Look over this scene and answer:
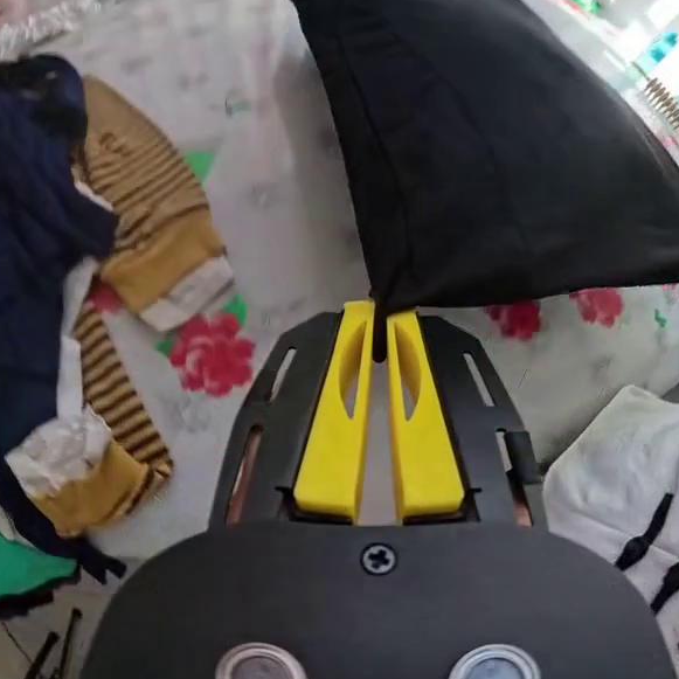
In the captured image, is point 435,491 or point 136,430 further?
point 136,430

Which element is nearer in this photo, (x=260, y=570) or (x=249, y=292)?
(x=260, y=570)

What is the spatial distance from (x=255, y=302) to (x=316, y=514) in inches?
10.96

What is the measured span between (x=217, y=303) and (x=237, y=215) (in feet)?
0.324

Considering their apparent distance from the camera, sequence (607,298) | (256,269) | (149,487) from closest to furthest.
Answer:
(149,487)
(256,269)
(607,298)

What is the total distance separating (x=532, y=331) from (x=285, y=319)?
0.962 ft

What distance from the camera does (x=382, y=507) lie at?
307 mm

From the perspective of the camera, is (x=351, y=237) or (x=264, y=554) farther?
(x=351, y=237)

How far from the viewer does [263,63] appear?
382mm

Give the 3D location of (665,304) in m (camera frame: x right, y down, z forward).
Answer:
(0.614, -0.049, 0.421)

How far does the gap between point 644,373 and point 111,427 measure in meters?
0.723

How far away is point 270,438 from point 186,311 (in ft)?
0.889

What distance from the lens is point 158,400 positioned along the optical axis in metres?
0.294

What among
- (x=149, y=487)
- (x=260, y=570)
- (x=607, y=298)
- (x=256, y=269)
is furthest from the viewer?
(x=607, y=298)

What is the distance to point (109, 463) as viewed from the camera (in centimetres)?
24.3

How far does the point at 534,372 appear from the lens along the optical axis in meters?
0.352

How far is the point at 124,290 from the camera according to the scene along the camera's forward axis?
0.290 m

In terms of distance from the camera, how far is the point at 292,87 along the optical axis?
1.242 ft

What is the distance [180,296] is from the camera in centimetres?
30.4

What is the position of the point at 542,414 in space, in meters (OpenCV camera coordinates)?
(0.241, 0.096, 0.343)

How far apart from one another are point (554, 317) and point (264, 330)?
1.172ft

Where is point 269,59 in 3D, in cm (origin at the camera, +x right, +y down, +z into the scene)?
(-12.4, -42.0, 38.5)

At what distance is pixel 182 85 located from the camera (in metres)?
0.358
